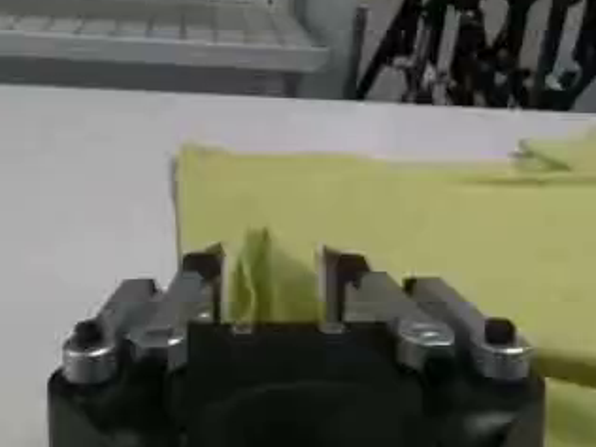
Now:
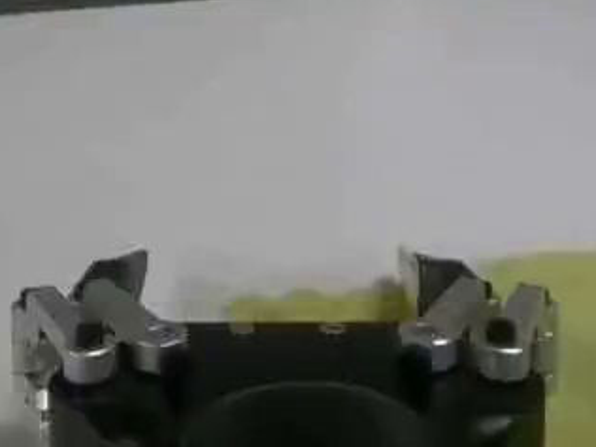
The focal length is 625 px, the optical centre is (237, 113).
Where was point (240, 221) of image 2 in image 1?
[187, 236]
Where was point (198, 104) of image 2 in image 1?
[168, 162]
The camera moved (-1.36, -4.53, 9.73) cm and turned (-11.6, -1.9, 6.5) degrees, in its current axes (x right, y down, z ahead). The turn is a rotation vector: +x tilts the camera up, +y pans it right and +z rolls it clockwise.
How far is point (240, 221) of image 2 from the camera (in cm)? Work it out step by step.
Same point in image 1: (187, 236)
Lens distortion: small
With the camera's turn undone = (187, 236) rotated by (11.6, 1.9, -6.5) degrees = (215, 112)
Disparity in y = 112 − 221 = -109 px
Pixels from centre = 112 − 113 = -1 px
Depth = (focal length × move down − pixels from centre × move ahead) / disparity = (625 × (-4.53) − (-1) × 9.73) / (-109) = (-2831.25 − (-9.73)) / (-109) = -2821.52 / (-109) = 25.9 cm
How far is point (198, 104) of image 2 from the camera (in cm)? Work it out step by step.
Same point in image 1: (168, 162)
Lens distortion: small
With the camera's turn undone = (168, 162) rotated by (11.6, 1.9, -6.5) degrees = (188, 42)
Disparity in y = 42 − 104 = -62 px
Pixels from centre = 42 − 113 = -71 px
Depth = (focal length × move down − pixels from centre × move ahead) / disparity = (625 × (-4.53) − (-71) × 9.73) / (-62) = (-2831.25 − (-690.83)) / (-62) = -2140.42 / (-62) = 34.5 cm
